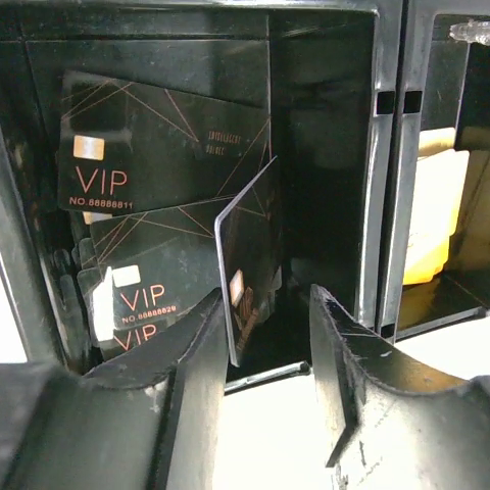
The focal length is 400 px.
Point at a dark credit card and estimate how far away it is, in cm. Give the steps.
Position in the image: (144, 147)
Endpoints: (60, 139), (260, 162)
Apparent span = sqrt((260 - 60)^2 + (162 - 139)^2) = 201 px
Physical span ≈ 8.4 cm
Distance = focal length * physical span / apparent span = 400 * 8.4 / 201 = 16.7 cm
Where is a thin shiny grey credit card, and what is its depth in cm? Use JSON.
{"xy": [248, 225], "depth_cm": 14.5}
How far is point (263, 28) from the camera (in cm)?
17.4
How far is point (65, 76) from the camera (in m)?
0.15
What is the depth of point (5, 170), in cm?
9.5
